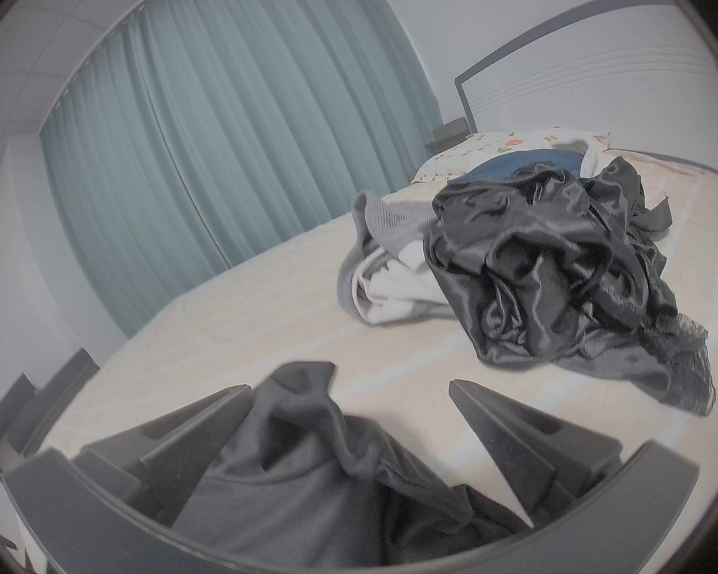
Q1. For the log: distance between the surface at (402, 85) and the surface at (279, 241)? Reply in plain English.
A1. Straight-line distance, the surface at (402, 85) to the surface at (279, 241): 51.4 inches.

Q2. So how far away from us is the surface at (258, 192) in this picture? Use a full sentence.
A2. Looking through the camera, the surface at (258, 192) is about 47.0 inches away.

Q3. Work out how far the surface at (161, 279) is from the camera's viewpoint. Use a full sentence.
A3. The surface at (161, 279) lies at roughly 52.3 inches from the camera.

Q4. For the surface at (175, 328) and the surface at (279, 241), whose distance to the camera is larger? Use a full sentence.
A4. Between the surface at (279, 241) and the surface at (175, 328), the one that lies farther from the camera is the surface at (279, 241).

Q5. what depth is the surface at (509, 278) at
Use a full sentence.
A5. The distance between the camera and the surface at (509, 278) comes out to 4.7 inches.

